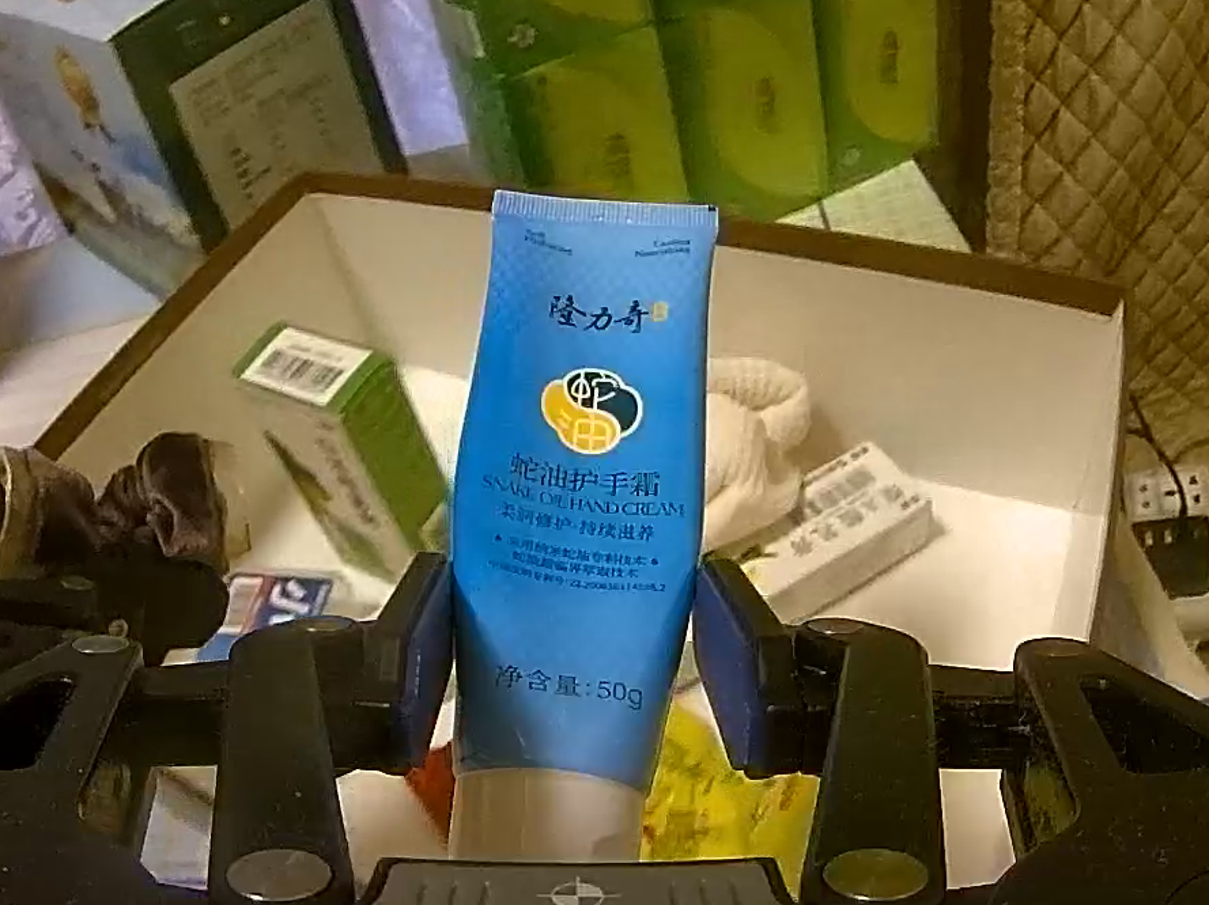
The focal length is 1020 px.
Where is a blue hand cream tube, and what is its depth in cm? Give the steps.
Pixel: (581, 455)
Opposite edges: (452, 522), (699, 541)
Size in pixels = √((699 - 452)² + (541 - 522)²) = 248 px
Real size ≈ 3.6 cm
Depth = focal length × real size / size in pixels = 1020 × 3.6 / 248 = 14.8 cm
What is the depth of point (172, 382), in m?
0.39
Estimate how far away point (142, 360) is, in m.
0.37
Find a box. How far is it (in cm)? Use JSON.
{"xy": [173, 63], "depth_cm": 41.3}
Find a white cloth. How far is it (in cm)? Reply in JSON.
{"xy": [755, 401], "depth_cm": 36.7}
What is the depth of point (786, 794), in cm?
27.8
